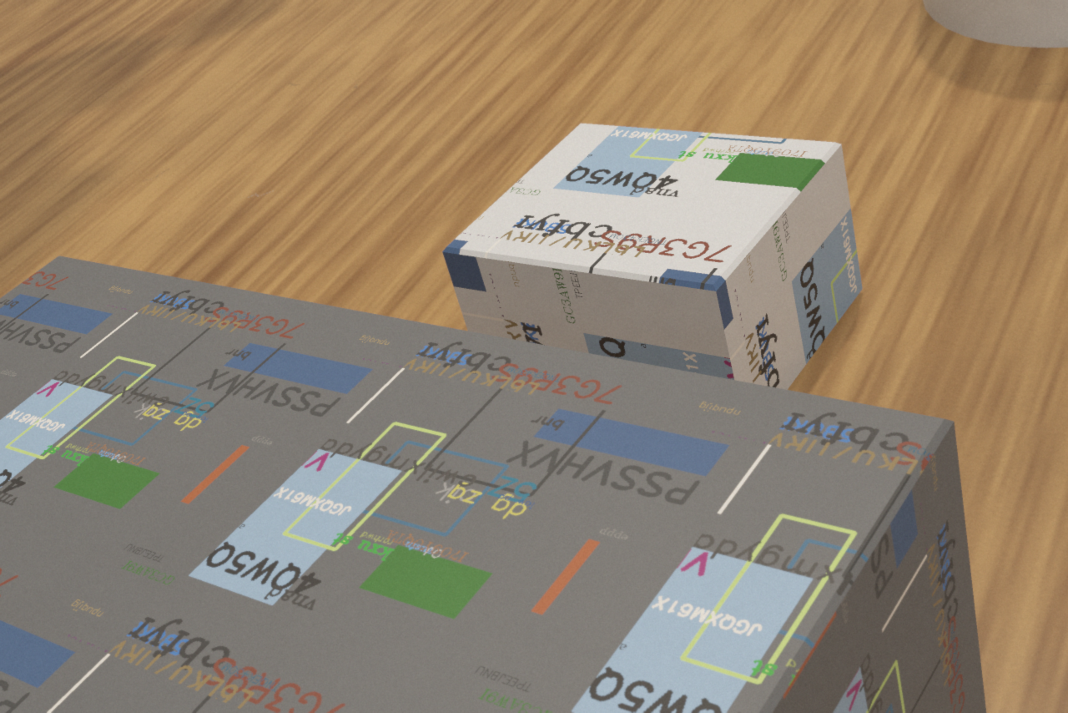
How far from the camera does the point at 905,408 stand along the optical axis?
277 millimetres

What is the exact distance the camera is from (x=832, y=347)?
298 millimetres

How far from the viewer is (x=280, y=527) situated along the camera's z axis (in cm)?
18.9

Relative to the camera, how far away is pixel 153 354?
23.4 centimetres

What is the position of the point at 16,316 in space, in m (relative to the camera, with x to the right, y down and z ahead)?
(-0.088, -0.007, 0.256)

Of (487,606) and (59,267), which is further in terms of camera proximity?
(59,267)

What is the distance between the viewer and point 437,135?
1.399 feet

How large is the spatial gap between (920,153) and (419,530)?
8.33 inches

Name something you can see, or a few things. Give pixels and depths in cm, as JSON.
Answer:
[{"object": "box", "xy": [667, 251], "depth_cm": 27.4}]

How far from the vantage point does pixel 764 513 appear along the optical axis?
0.17m

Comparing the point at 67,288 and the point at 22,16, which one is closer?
the point at 67,288

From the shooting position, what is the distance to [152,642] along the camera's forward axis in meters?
0.18

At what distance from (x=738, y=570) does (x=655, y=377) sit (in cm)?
3.9

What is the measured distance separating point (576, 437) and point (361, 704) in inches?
1.83

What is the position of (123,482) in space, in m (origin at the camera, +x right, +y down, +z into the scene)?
(-0.056, 0.017, 0.206)

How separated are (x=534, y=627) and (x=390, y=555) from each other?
0.02 metres

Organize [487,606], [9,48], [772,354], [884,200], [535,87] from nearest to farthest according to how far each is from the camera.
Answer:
[487,606] < [772,354] < [884,200] < [535,87] < [9,48]

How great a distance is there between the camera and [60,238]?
432mm
